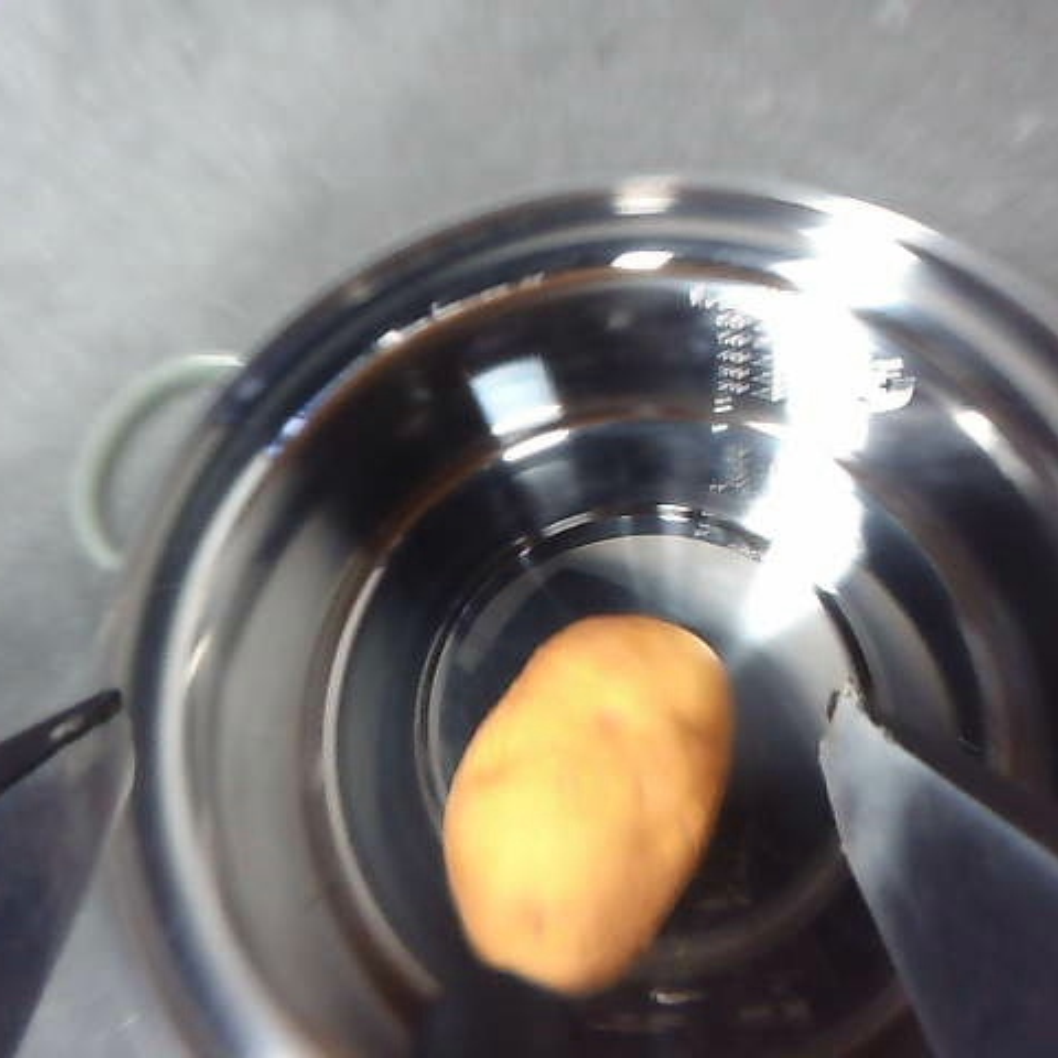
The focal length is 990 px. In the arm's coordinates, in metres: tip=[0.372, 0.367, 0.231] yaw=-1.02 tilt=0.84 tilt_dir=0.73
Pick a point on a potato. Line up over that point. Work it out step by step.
Potato: at (594, 796)
Spot straight below the gripper: (562, 831)
Gap right in the picture ≈ 0.007 m
Gap up in the picture ≈ 0.007 m
Picture right, in the arm's axes = (cos(yaw), sin(yaw)) = (cos(-1.02), sin(-1.02)) = (0.523, -0.852)
Picture up, in the arm's axes = (-sin(yaw), cos(yaw)) = (0.852, 0.523)
Move = gap right × picture right + gap up × picture up = 0.007 × (0.523, -0.852) + 0.007 × (0.852, 0.523) = (0.010, -0.002) m
Target = tip + move = (0.372, 0.367) + (0.010, -0.002) = (0.382, 0.365) m
Distance to move = √(0.010² + (-0.002)²) = 0.010 m
Lined up already (within 0.02 m)? 0.010 < 0.02, so yes
